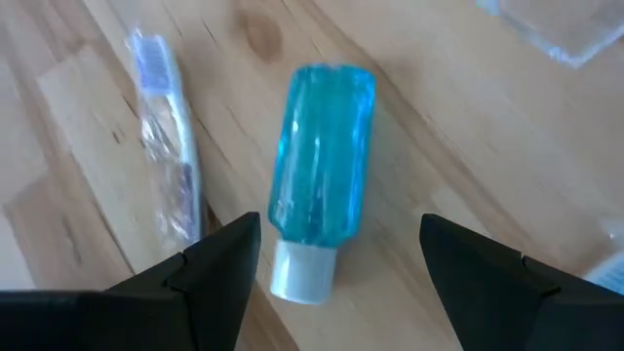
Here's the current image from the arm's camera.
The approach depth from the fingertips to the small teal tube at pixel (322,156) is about 1.3cm.
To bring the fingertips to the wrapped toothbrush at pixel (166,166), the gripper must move 7.9cm left, 1.0cm up and 4.3cm forward.
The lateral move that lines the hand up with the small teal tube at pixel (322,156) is 0.7cm left.
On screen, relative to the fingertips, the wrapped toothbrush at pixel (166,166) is higher.
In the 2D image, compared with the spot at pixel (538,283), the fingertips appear higher.
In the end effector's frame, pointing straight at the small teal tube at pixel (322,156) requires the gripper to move up.
